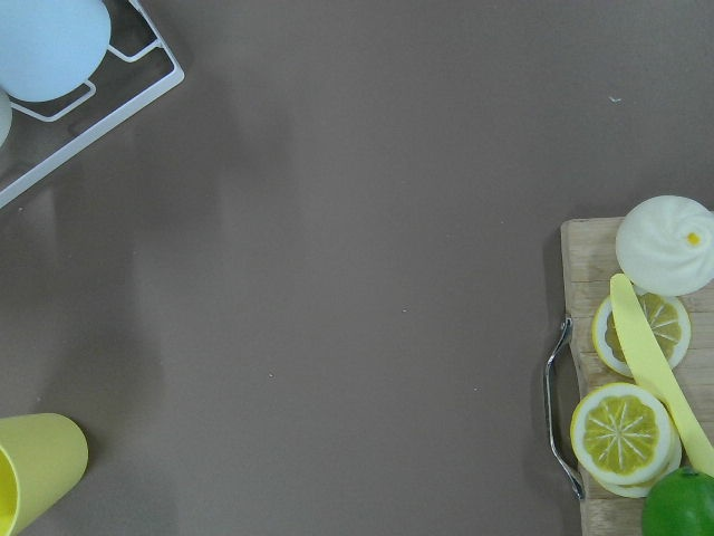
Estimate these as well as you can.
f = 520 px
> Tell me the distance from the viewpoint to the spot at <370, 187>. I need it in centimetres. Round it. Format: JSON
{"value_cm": 36}
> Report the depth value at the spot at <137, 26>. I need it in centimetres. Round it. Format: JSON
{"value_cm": 38}
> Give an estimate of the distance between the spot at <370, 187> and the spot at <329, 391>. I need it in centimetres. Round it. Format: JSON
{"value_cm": 14}
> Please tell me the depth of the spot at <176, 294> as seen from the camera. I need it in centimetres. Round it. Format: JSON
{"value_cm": 36}
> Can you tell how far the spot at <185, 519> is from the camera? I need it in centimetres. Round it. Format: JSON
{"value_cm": 35}
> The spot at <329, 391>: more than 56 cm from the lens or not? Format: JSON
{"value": false}
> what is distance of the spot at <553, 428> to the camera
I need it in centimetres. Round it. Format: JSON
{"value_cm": 34}
